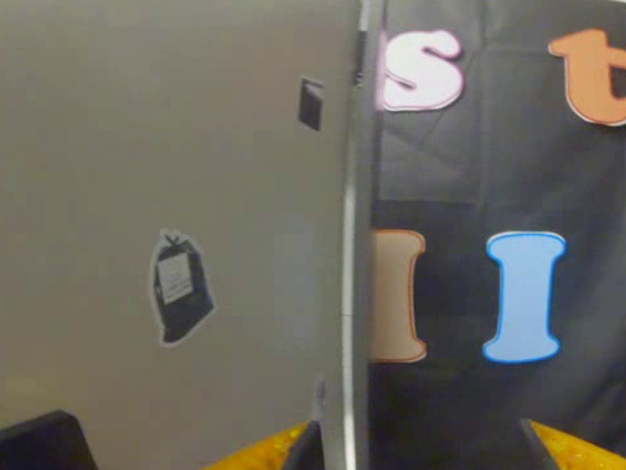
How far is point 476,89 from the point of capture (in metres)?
0.730

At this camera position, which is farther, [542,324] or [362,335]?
[542,324]

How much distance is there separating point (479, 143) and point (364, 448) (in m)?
0.638

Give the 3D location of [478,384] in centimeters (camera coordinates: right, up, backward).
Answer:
(32.0, -34.8, -75.6)

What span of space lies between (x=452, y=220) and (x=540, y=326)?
29.4cm

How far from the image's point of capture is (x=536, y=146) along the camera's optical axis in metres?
0.691

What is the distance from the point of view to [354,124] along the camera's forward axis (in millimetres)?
344

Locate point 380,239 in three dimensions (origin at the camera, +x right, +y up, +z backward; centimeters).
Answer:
(12.8, -1.0, -80.8)

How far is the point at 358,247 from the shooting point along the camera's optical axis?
13.37 inches

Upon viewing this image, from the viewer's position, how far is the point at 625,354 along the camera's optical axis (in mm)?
622

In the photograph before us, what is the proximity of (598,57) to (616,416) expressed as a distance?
0.877m

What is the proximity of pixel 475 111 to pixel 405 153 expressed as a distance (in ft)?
0.538

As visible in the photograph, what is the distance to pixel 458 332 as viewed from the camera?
30.30 inches

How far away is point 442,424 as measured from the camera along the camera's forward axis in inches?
30.88

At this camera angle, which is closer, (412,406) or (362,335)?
(362,335)

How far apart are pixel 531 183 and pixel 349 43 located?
534 millimetres

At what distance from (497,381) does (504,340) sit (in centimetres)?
10.5

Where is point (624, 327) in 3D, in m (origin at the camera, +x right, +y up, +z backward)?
(0.576, -0.199, -0.621)

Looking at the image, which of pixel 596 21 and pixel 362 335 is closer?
pixel 362 335

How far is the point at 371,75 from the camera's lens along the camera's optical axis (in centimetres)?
34.3

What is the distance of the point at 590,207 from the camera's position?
2.162ft
